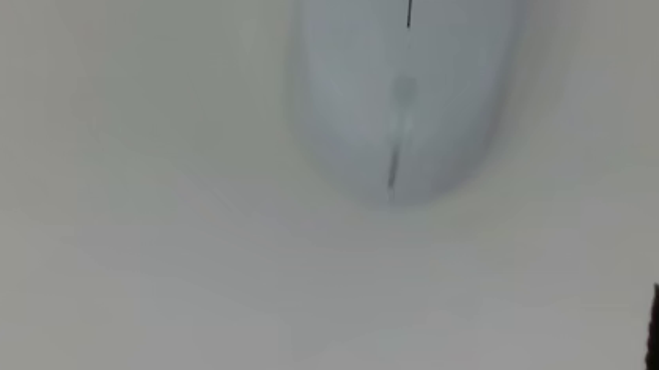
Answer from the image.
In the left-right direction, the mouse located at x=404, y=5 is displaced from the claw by 38 mm to the right.
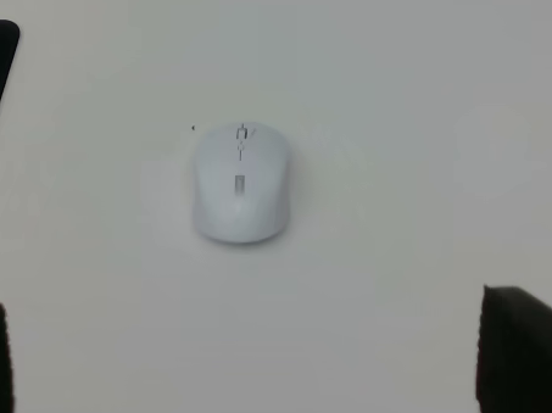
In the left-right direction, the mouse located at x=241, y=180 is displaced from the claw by 19 mm to the right.
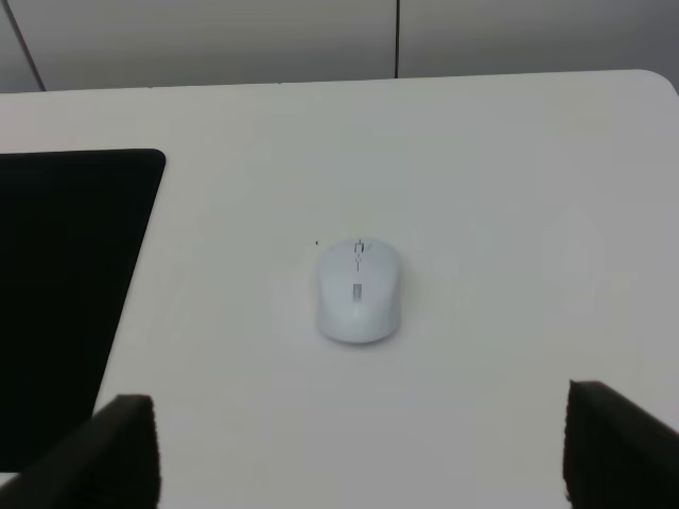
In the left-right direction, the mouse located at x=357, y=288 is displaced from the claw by 18 mm to the right.
